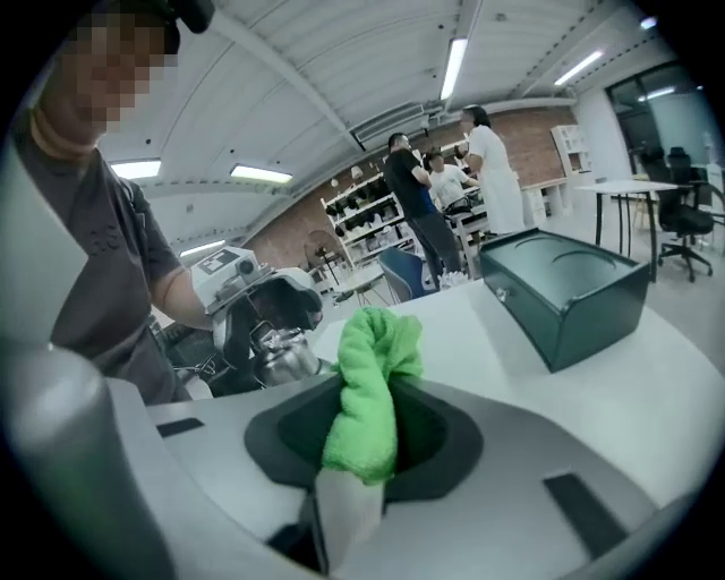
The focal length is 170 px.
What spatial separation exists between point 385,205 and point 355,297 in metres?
1.836

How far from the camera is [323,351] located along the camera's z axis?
14.76 inches

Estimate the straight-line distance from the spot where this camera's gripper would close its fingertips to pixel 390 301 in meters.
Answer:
2.359

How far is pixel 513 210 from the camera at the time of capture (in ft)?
3.392

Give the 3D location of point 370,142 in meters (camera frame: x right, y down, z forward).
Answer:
(0.083, -2.872, 2.698)

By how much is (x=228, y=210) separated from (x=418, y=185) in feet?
13.093

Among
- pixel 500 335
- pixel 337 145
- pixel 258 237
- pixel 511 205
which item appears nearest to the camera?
pixel 500 335

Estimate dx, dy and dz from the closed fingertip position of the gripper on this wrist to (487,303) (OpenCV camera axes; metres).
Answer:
(0.218, -0.032, 0.157)

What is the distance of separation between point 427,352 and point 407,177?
1.444 m

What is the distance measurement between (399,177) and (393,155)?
0.216 m

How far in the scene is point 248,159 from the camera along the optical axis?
1.966 m

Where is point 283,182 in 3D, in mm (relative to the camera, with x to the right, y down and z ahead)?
(-1880, -2453, 3296)

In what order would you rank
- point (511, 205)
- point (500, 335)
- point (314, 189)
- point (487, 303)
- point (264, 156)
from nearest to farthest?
point (500, 335) → point (487, 303) → point (511, 205) → point (264, 156) → point (314, 189)

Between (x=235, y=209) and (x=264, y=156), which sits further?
(x=235, y=209)

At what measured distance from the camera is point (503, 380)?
136 millimetres

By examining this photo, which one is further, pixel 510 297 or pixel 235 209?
pixel 235 209

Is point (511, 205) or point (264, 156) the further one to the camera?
point (264, 156)

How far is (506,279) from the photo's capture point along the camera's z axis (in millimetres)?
200

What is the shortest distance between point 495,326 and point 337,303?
128.73 inches

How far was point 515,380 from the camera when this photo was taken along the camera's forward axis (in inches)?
5.00

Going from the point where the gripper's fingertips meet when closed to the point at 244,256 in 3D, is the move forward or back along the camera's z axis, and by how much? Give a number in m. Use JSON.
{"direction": "forward", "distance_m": 0.093}

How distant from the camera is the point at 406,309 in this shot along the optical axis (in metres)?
0.374

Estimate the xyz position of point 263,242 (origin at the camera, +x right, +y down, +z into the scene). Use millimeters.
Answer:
(-3137, -1459, 4657)

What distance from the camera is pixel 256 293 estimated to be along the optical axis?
19.8 cm

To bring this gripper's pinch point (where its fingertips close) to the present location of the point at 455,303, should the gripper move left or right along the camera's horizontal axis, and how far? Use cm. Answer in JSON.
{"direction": "right", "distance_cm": 18.0}

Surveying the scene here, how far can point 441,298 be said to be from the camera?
1.142 feet

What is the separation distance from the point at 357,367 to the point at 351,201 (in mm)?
3524
